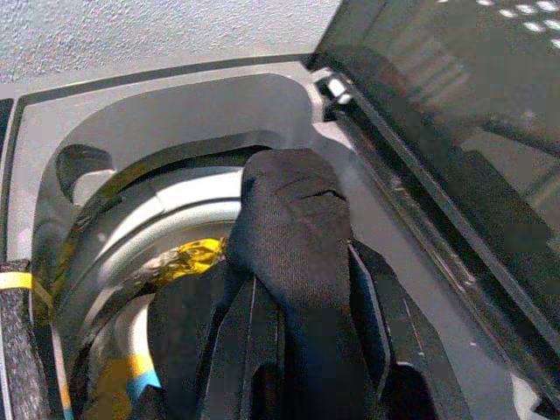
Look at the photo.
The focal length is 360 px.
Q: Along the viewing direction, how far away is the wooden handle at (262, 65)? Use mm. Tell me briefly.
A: I can't find the wooden handle in this picture.
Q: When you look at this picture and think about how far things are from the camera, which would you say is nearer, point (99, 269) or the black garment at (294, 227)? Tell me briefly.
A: The black garment at (294, 227) is closest.
